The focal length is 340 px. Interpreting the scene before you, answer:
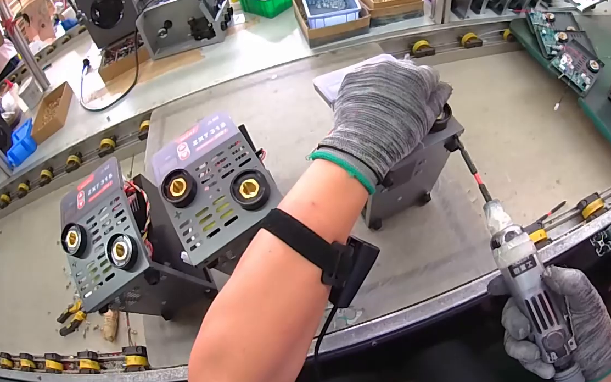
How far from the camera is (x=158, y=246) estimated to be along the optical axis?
400 millimetres

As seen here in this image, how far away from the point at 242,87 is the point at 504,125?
61.1 cm

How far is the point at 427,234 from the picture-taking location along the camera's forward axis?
48.8cm

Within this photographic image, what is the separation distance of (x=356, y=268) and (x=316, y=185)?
9.3 centimetres

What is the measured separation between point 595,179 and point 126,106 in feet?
3.879

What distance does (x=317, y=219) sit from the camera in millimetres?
267

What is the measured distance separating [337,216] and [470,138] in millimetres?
531

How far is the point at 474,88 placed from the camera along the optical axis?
0.754m

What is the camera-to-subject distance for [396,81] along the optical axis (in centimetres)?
28.1

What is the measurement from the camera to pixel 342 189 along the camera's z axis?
0.899ft

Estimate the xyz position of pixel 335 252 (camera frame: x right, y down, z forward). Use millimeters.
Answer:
(23, 50, 268)

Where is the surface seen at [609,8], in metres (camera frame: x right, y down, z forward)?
(1.054, -0.666, 0.702)

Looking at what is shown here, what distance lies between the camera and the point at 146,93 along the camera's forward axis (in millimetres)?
836

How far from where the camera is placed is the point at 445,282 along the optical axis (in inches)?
17.33

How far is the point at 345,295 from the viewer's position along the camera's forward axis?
0.313 meters

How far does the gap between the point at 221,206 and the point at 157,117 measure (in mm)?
546

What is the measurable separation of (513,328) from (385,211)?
0.921 ft

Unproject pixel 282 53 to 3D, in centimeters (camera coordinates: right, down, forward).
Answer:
(-7.1, -34.3, 81.2)
